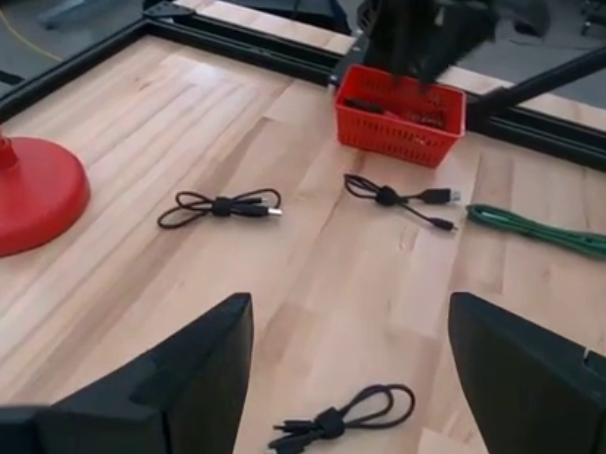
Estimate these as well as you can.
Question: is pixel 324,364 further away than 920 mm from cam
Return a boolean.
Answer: False

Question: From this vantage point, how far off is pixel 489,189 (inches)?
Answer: 22.2 in

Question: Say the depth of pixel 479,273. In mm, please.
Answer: 465 mm

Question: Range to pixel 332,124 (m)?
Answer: 0.621 m

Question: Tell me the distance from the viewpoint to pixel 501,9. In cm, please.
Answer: 38.3 cm

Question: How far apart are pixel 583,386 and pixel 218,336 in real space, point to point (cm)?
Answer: 5.6 cm

